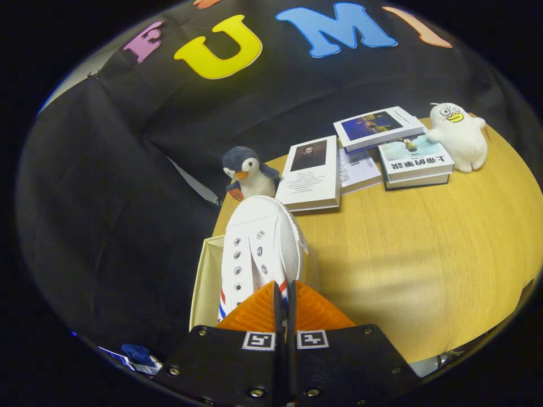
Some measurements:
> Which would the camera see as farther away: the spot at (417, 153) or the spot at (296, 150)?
The spot at (296, 150) is the farther one.
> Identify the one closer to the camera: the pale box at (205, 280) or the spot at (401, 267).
Going with the spot at (401, 267).
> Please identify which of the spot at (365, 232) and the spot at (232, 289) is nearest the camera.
The spot at (232, 289) is closer to the camera.
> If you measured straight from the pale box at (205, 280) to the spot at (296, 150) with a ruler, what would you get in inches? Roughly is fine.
Looks like 20 inches.
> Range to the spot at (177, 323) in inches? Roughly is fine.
Approximately 26 inches.
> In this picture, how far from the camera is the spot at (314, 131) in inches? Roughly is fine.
It's about 28 inches away.
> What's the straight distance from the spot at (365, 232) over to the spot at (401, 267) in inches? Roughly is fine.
I get 5 inches.
